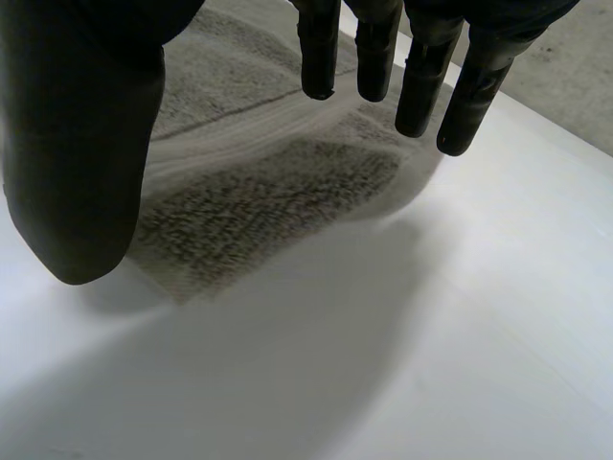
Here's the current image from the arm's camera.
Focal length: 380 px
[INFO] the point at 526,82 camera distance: 0.578 m
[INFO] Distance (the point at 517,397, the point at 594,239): 0.181 m
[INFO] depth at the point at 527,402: 0.137 m
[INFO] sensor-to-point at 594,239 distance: 0.258 m
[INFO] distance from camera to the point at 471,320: 0.156 m
